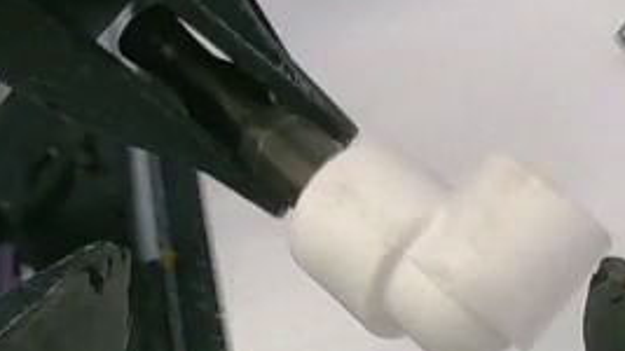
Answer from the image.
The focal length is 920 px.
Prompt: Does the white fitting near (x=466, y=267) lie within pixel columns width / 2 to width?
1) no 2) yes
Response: 2

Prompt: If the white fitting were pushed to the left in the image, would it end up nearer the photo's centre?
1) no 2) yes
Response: 2

